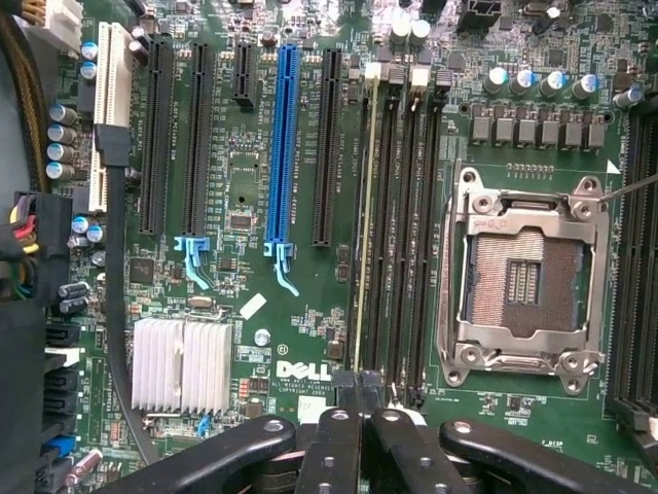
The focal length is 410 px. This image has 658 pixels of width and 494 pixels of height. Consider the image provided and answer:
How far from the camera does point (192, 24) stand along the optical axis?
0.20 m

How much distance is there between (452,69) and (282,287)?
0.13 metres

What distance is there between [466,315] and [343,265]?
2.45 inches

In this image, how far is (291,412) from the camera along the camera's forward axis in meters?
0.20

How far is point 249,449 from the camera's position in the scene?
0.293 ft

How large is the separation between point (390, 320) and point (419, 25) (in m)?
0.14

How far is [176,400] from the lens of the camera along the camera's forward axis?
191mm

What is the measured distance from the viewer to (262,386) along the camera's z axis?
0.646 ft

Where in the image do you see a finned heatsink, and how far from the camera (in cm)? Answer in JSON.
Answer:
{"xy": [182, 362], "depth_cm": 19.1}

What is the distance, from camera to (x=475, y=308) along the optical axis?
0.19 meters

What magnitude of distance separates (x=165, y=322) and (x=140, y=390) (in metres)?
0.03

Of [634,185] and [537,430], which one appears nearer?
[634,185]

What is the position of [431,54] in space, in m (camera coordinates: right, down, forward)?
(0.049, -0.093, 0.189)

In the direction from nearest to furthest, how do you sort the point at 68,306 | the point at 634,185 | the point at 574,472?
the point at 574,472, the point at 634,185, the point at 68,306

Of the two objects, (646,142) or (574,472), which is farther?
(646,142)

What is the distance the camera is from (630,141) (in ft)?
0.61

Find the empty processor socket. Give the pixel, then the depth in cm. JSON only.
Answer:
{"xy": [524, 273], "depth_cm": 18.9}

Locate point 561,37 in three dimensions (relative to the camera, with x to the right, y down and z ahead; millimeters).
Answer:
(110, -101, 188)

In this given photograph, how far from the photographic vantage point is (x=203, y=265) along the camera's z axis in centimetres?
19.7
